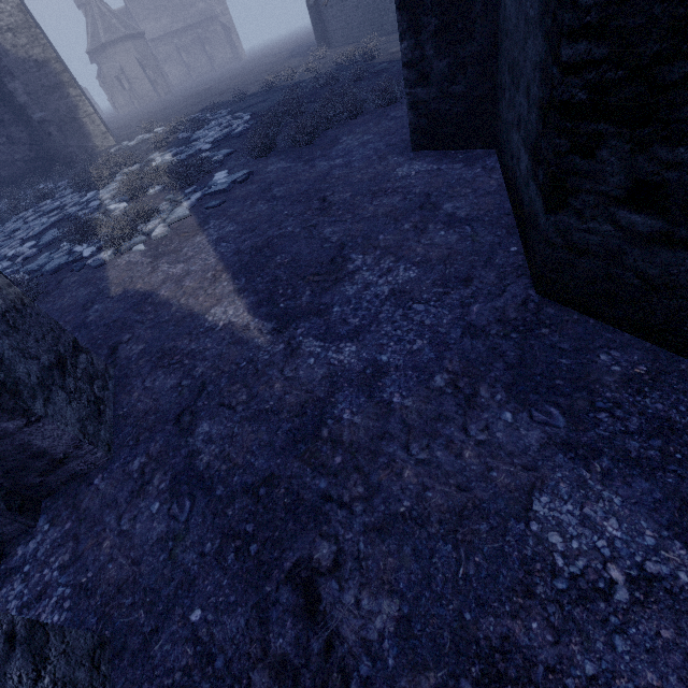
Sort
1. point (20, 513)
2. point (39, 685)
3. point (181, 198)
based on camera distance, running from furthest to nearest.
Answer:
point (181, 198) → point (20, 513) → point (39, 685)

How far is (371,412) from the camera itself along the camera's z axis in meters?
2.23

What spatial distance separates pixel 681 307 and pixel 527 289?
927mm

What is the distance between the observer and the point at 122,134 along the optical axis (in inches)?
940

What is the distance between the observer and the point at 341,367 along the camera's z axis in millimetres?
2584

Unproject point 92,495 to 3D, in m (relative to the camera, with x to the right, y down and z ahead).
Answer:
(-1.76, 1.06, 2.41)

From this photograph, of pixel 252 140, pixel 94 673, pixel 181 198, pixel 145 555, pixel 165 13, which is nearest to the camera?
pixel 94 673

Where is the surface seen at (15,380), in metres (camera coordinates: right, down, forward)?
(-2.05, 0.23, 2.15)

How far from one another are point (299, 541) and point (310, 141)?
25.1 ft

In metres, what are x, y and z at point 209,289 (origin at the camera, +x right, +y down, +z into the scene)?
(-1.59, -0.64, 4.07)

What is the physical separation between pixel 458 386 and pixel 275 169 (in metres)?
6.32

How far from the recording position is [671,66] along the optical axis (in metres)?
1.31

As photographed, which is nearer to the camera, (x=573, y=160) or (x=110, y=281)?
(x=573, y=160)

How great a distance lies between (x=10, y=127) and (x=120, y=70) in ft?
139

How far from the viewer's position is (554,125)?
1.81 m

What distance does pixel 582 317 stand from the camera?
227 cm

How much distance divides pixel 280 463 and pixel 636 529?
178 centimetres

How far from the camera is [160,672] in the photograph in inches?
62.1

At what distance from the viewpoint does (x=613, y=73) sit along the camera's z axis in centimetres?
147

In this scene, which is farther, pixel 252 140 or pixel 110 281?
pixel 252 140

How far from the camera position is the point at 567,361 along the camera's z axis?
2.08 metres

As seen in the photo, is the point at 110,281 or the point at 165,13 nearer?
the point at 110,281

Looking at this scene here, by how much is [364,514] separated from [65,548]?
1953 mm
